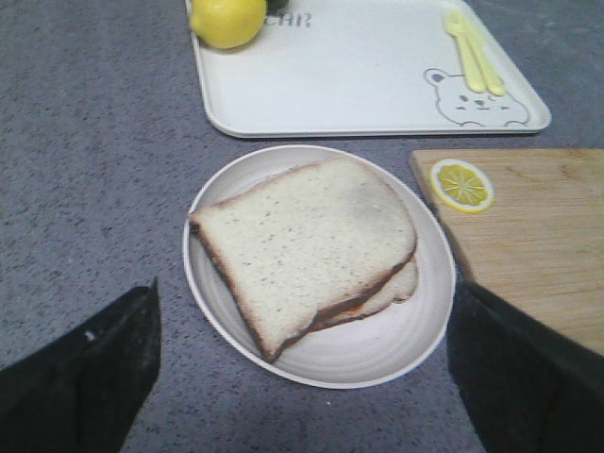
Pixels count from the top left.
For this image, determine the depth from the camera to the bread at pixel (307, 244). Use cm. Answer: It's 31.0 cm away.
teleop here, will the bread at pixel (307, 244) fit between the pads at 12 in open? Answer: yes
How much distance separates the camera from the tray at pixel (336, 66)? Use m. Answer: About 0.510 m from the camera.
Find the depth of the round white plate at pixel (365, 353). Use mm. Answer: Roughly 318 mm from the viewpoint.
